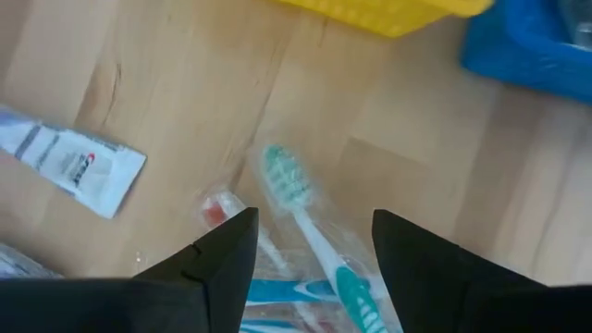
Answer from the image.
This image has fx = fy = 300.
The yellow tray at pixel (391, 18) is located 0.089 meters from the end effector's fingertips.
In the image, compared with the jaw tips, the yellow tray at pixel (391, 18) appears higher.
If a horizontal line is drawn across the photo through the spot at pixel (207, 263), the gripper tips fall above it.
